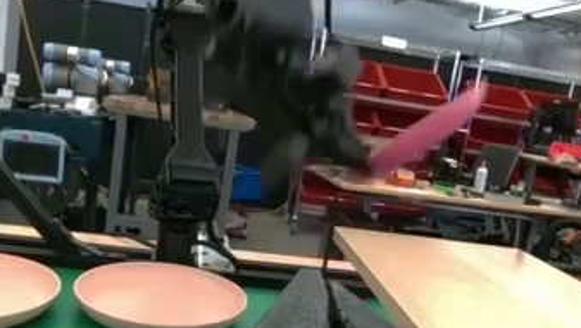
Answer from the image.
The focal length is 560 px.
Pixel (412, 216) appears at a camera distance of 3.42 m.
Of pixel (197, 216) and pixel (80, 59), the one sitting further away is pixel (80, 59).
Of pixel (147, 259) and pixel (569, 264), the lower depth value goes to pixel (147, 259).
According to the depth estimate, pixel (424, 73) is 4.16 m from the camera.
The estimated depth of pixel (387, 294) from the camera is 0.35 m.
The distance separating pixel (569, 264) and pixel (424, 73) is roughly 1.82 m.
